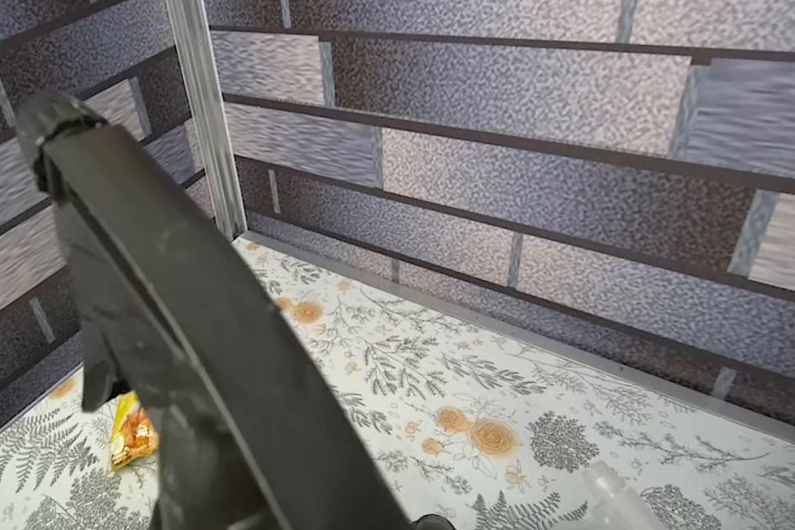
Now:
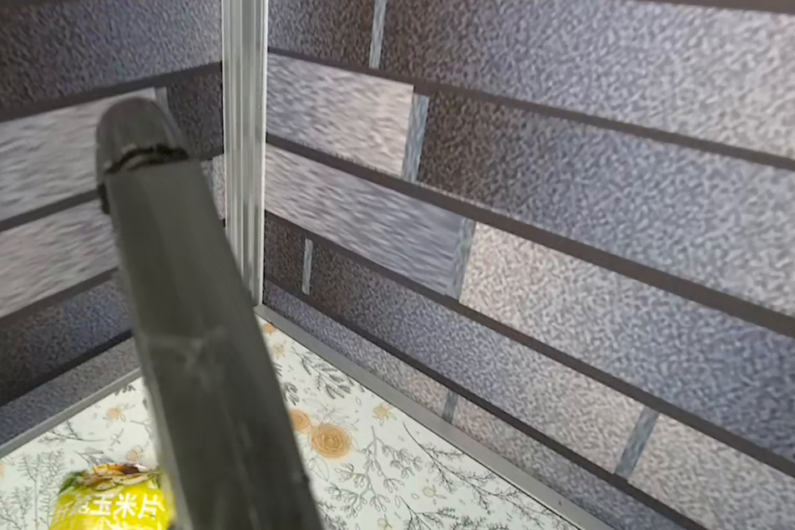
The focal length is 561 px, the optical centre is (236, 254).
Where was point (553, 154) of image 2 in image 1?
[418, 67]
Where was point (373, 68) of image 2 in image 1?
[287, 28]
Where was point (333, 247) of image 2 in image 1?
[290, 171]
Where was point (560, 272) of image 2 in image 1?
[442, 151]
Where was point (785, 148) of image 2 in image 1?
[548, 34]
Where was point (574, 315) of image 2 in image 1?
[457, 179]
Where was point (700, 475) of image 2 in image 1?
[556, 270]
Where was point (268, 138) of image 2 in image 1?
[224, 97]
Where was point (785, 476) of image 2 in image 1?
[601, 255]
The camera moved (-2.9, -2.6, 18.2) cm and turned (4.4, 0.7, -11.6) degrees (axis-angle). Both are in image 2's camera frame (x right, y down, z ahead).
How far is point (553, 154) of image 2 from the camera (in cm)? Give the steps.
In image 1: (418, 67)
Lens distortion: small, but non-square pixels can throw off triangulation
Estimated depth ≈ 43.5 cm
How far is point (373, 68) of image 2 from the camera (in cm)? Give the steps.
In image 1: (287, 28)
Lens distortion: small, but non-square pixels can throw off triangulation
Estimated depth ≈ 52.6 cm
